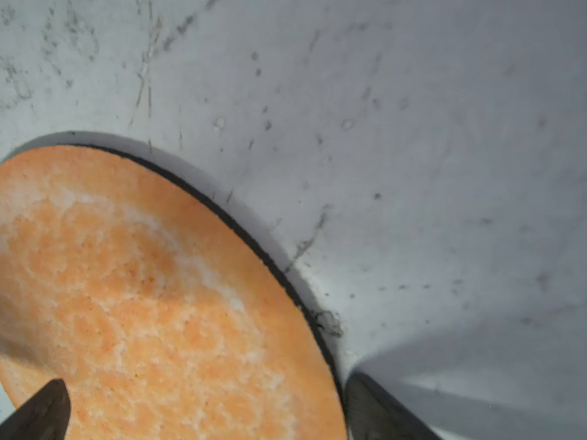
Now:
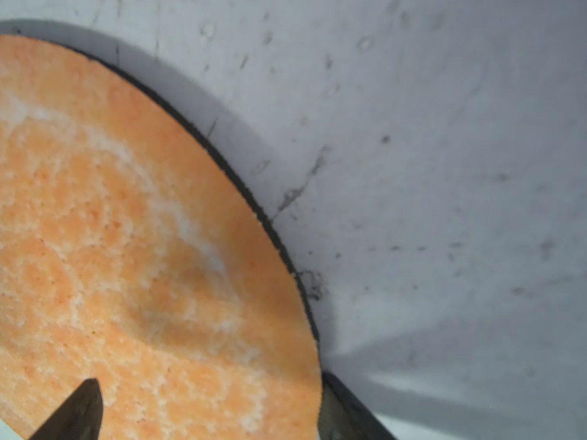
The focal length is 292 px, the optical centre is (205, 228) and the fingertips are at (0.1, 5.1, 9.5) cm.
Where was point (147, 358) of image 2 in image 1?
[186, 395]
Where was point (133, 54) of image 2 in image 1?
[162, 145]
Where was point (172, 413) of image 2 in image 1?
out of view
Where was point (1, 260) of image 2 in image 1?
[56, 316]
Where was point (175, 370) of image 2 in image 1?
[212, 403]
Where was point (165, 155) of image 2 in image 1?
[186, 221]
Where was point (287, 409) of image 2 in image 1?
[316, 435]
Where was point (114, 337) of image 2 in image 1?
[155, 378]
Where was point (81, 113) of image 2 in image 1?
[118, 196]
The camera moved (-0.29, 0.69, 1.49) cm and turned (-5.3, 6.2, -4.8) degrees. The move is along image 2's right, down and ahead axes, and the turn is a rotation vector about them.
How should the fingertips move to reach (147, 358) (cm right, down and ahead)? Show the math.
Match in image 1: (186, 395)
Lens distortion: small
With the camera's turn undone = (186, 395) rotated by (5.3, -6.2, 4.8) degrees = (143, 360)
Shift in x = 143 - 147 = -4 px, too small to triangulate
Estimated depth: about 10.9 cm
Right of the camera: about -2.2 cm
Down from the camera: about 4.5 cm
From the fingertips = (right, down, depth) - fingertips = (-2.2, 4.5, 10.9) - (0.1, 5.1, 9.5) = (-2.3, -0.6, 1.4) cm
If I closed now, would that point be between the fingertips? maybe
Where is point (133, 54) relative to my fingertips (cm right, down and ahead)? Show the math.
Match in image 1: (162, 145)
Lens distortion: small, but non-square pixels can throw off triangulation
Estimated depth: about 7.8 cm
Right of the camera: about -2.0 cm
Down from the camera: about -4.4 cm
From the fingertips = (right, down, depth) - fingertips = (-2.0, -4.4, 7.8) - (0.1, 5.1, 9.5) = (-2.1, -9.5, -1.7) cm
If I closed now, would that point be between the fingertips? no
